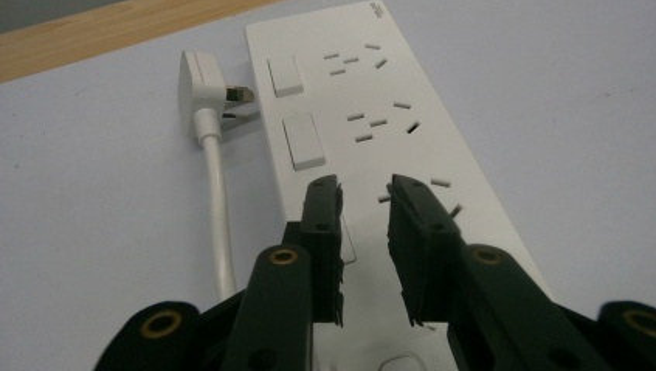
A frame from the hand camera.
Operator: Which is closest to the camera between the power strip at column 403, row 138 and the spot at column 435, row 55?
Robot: The power strip at column 403, row 138
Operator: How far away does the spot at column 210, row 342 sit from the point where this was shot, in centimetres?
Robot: 6 centimetres
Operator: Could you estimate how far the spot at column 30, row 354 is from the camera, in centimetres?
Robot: 14 centimetres
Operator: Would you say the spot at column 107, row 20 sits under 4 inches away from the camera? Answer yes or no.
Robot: No
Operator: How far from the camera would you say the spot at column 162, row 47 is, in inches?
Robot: 9 inches
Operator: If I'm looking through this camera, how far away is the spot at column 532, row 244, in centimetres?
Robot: 15 centimetres
